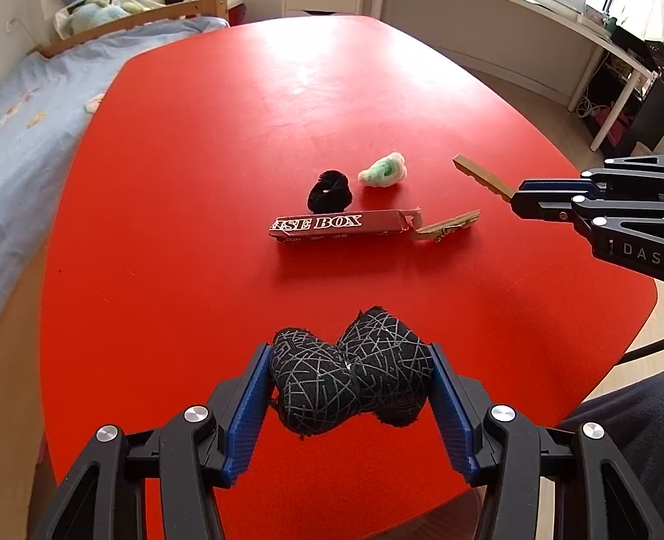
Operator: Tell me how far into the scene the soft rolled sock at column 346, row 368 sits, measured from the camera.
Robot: about 9.2 centimetres
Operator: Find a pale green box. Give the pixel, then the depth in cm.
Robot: I don't see a pale green box.
